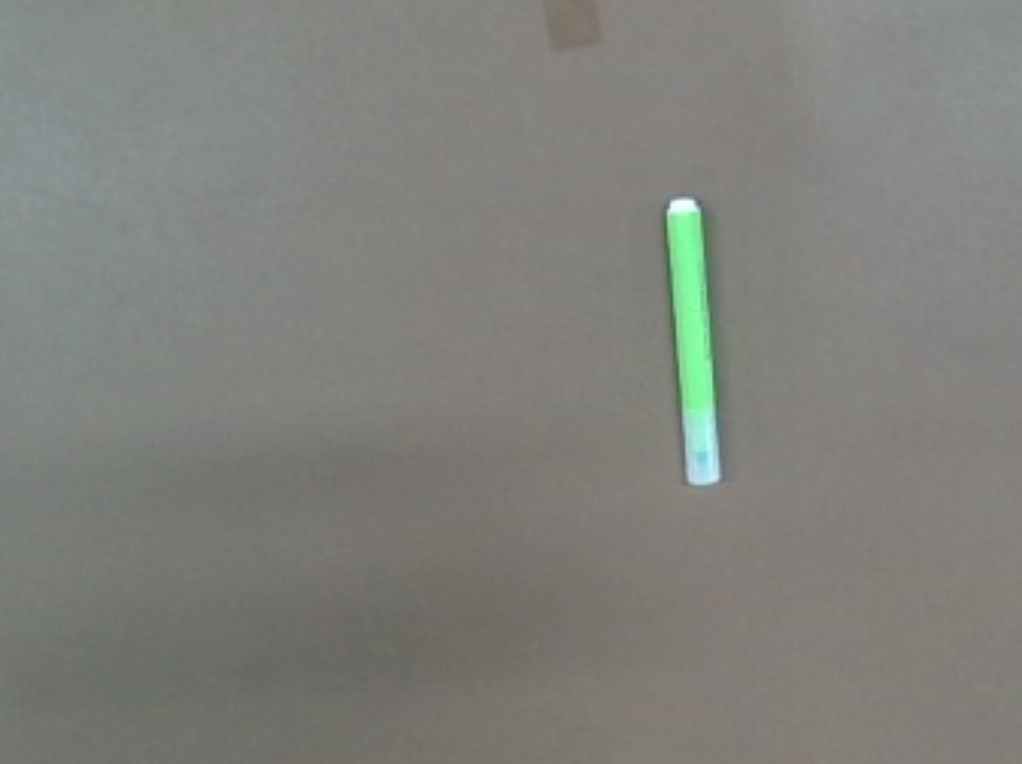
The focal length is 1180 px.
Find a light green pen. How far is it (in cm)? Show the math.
Location: (680, 216)
Opposite edges: (682, 198), (705, 482)
Size in the image = √((705 − 682)² + (482 − 198)²) = 285 px
Actual size ≈ 13.3 cm
Depth = focal length × actual size / size in the image = 1180 × 13.3 / 285 = 55.1 cm
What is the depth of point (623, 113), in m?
0.54
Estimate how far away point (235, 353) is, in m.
0.56
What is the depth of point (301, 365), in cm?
56.1
